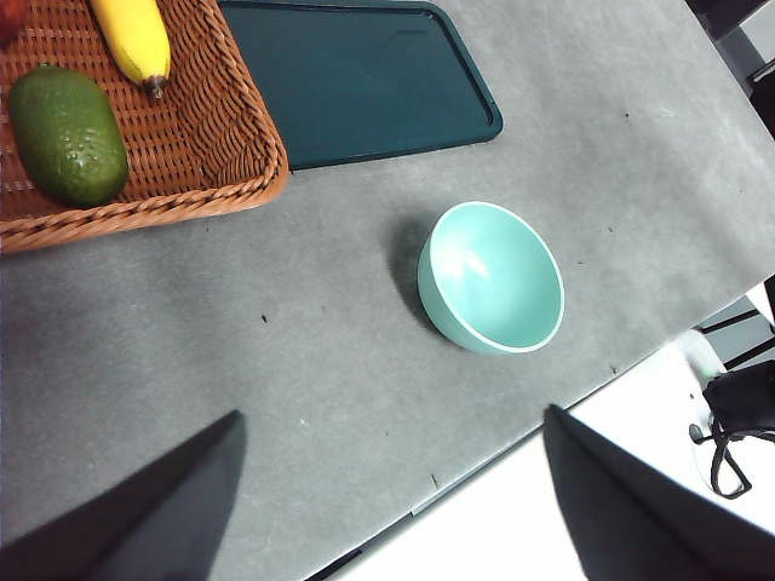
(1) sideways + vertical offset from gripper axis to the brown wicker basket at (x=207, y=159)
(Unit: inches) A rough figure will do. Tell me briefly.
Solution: You'd go 5 inches to the left and 1 inch up.
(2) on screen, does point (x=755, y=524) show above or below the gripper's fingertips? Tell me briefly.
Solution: In the picture, point (x=755, y=524) is below the gripper's fingertips.
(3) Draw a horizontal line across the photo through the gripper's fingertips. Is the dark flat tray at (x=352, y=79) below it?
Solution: No.
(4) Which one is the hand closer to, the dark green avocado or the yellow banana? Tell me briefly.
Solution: That's the dark green avocado.
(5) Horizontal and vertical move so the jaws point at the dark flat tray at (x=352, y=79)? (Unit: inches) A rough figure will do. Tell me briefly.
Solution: Go 2 inches to the left and 3 inches up.
